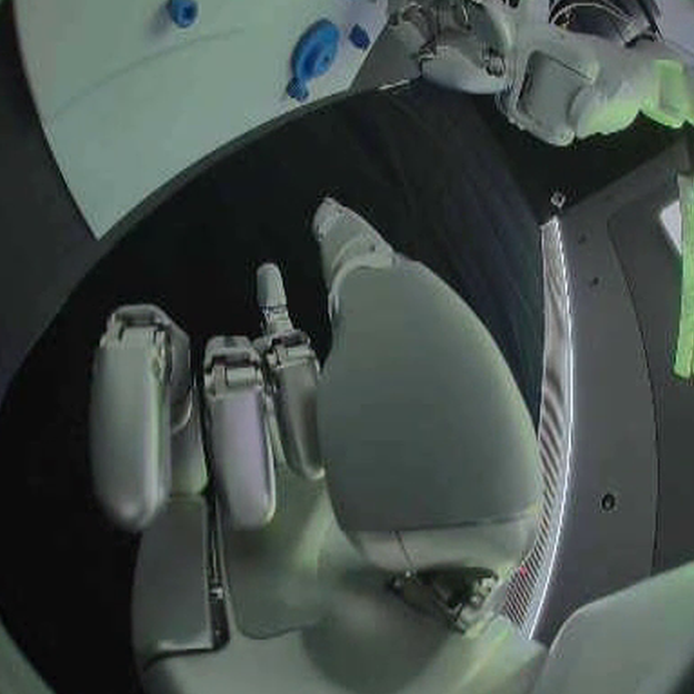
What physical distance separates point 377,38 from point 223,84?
260 millimetres

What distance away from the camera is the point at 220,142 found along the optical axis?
18.8cm

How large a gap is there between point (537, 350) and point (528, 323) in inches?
5.85

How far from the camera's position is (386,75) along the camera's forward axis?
372 millimetres

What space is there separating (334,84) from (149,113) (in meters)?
0.274

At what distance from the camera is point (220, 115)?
6.22 inches

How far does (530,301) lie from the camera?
1.222 meters

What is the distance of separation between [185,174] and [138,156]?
0.232 ft

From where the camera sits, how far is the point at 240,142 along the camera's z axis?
0.708ft

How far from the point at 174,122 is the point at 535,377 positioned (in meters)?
1.530

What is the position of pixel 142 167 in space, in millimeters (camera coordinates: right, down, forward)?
(-158, -106, 125)

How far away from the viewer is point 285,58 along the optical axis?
160 mm

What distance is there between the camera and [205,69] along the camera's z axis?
10.7cm

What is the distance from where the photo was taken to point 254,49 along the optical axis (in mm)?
125

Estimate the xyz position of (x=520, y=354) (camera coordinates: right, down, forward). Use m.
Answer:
(0.860, 0.049, 1.037)

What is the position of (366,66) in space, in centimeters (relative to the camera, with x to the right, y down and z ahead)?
(3.6, -35.9, 28.5)

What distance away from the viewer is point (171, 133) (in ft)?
0.416
